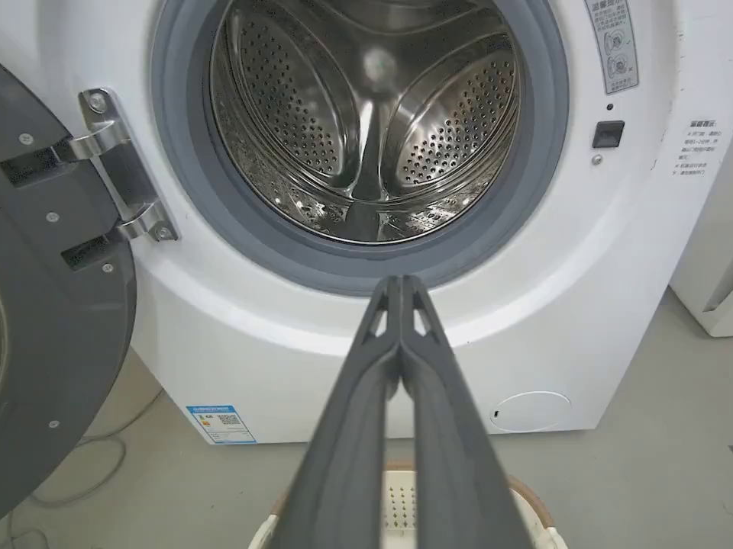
The distance from the camera to the point at (33,476) is thirty-seven centimetres.
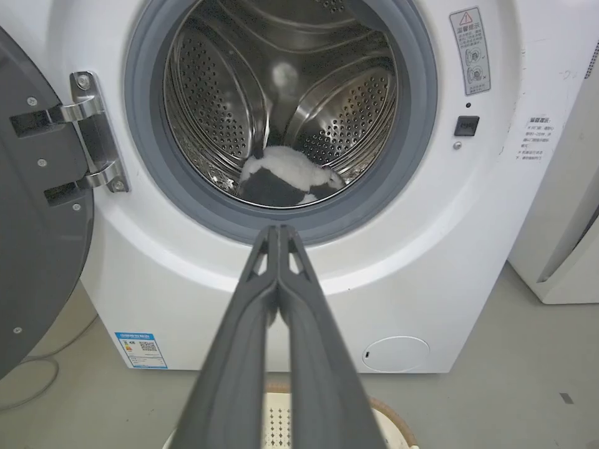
The distance from the camera to the point at (208,217) is forty-one centimetres.
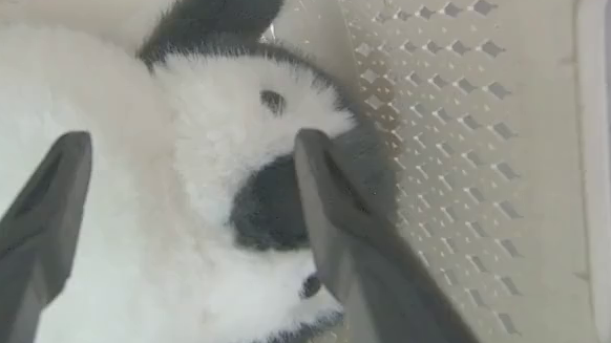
The distance from the camera to the point at (553,280) is sixteen centimetres.
